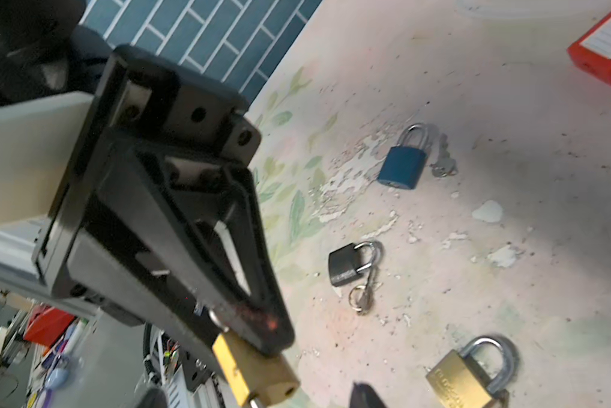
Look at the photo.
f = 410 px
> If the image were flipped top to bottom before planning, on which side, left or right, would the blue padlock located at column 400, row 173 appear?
Right.
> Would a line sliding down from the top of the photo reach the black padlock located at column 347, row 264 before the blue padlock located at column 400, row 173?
No.
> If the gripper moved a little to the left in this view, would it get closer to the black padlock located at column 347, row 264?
No.
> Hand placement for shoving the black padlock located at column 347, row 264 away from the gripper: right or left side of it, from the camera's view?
Left.
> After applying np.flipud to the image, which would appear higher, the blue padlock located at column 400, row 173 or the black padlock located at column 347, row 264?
The black padlock.
